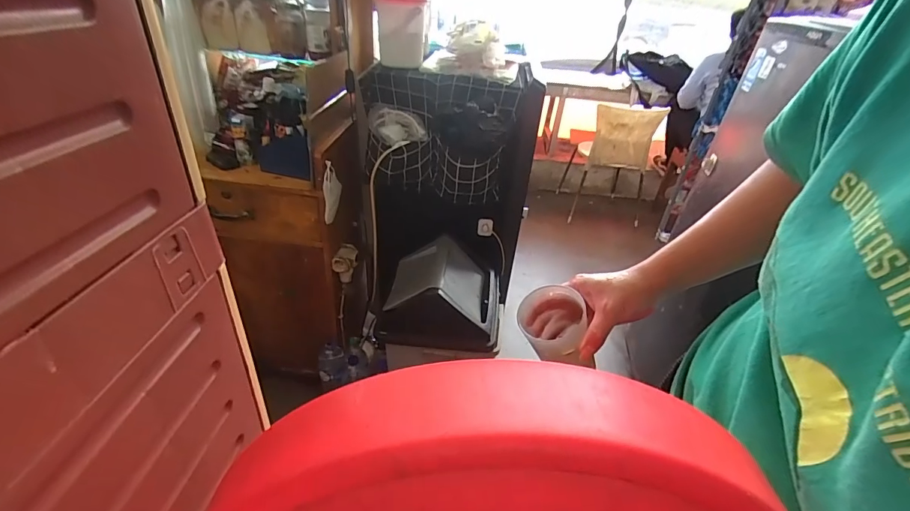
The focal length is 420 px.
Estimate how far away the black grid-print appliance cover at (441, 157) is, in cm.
108.4
